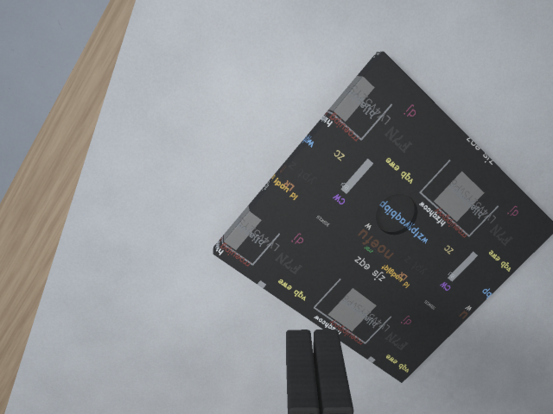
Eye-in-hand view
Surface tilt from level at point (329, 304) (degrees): 0
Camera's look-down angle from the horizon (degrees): 70
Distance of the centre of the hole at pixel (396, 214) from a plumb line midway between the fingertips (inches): 2
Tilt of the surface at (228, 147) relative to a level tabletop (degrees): 0
